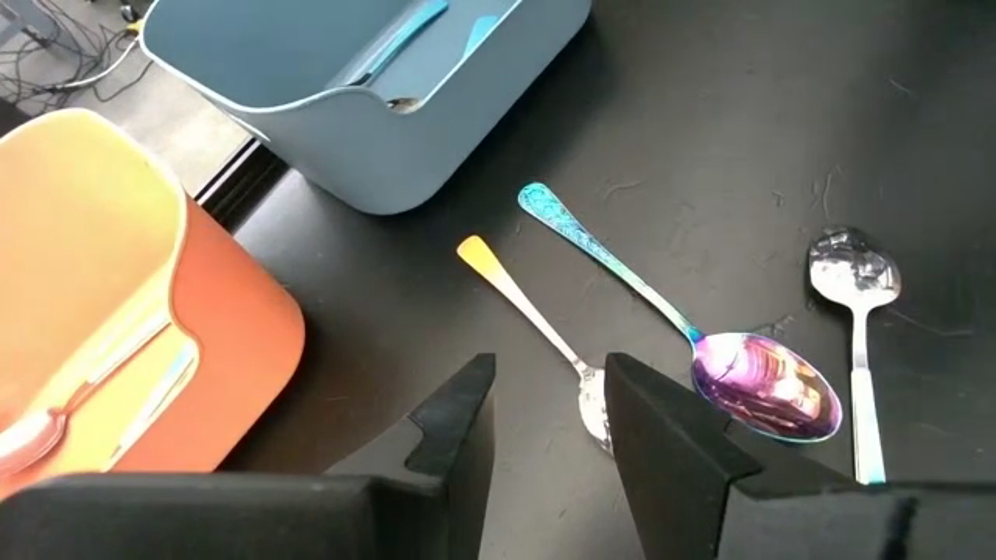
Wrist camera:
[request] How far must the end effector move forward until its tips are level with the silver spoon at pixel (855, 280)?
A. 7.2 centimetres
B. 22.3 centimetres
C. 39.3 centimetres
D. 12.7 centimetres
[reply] D.
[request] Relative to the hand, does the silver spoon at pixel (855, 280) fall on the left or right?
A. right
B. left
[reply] A.
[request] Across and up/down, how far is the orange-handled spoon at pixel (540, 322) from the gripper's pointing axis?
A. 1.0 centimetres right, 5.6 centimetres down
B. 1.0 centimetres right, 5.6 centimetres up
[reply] A.
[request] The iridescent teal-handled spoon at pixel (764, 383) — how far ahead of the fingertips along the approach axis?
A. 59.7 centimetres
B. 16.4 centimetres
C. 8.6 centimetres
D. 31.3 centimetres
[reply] C.
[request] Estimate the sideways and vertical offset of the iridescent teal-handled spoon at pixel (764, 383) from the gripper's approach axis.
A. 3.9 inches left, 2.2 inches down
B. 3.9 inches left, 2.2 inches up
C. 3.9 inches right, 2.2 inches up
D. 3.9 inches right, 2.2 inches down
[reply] D.
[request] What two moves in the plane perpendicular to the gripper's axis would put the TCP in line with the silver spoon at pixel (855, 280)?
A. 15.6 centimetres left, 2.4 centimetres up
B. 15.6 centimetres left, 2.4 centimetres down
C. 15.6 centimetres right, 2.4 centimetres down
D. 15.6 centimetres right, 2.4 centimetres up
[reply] C.
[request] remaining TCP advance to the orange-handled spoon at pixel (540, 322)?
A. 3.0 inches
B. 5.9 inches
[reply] B.
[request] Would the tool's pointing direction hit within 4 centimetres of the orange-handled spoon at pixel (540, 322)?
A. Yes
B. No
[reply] B.
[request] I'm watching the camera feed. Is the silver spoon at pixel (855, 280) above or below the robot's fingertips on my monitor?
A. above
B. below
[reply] A.
